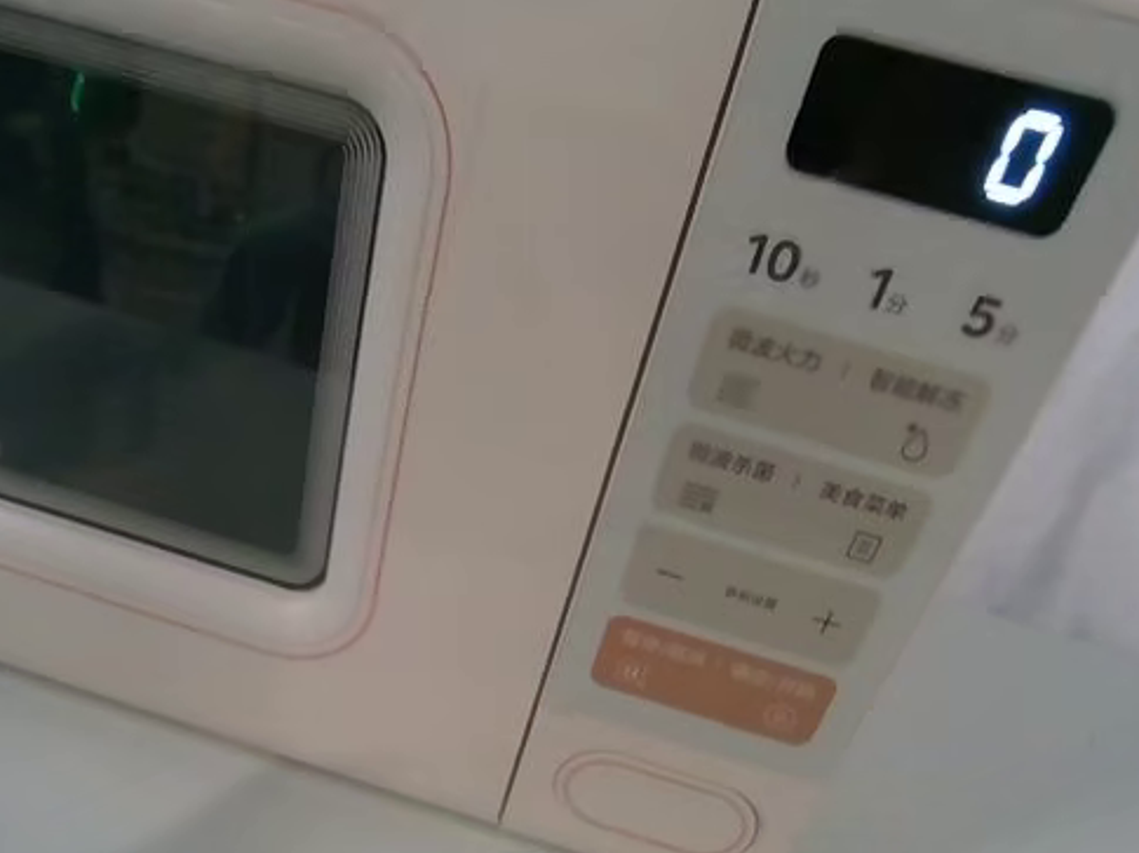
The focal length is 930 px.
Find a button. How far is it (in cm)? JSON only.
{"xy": [658, 809], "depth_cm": 25.8}
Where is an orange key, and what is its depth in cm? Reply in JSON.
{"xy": [722, 680], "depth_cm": 23.2}
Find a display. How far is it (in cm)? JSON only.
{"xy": [949, 135], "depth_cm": 16.5}
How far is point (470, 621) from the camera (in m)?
0.241
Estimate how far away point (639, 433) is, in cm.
20.5
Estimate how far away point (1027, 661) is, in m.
0.459
